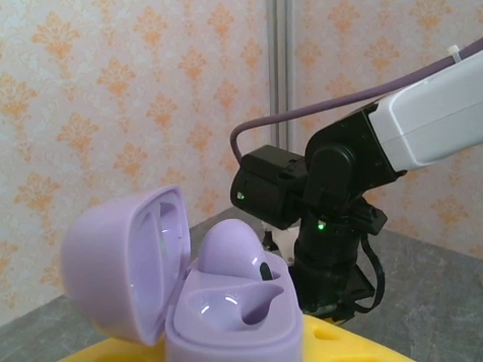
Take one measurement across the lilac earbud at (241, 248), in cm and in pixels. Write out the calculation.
Real size ≈ 1.2 cm
Endpoints: (202, 243), (264, 252)
Size in pixels = √((264 − 202)² + (252 − 243)²) = 63 px
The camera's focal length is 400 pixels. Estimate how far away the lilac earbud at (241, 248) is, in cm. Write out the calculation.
Distance = focal length × real size ÷ size in pixels = 400 × 1.2 ÷ 63 = 7.6 cm
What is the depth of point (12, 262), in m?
0.517
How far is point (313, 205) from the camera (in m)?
0.328
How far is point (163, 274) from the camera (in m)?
0.072
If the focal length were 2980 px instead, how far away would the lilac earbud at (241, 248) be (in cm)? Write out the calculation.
Distance = focal length × real size ÷ size in pixels = 2980 × 1.2 ÷ 63 = 56.8 cm
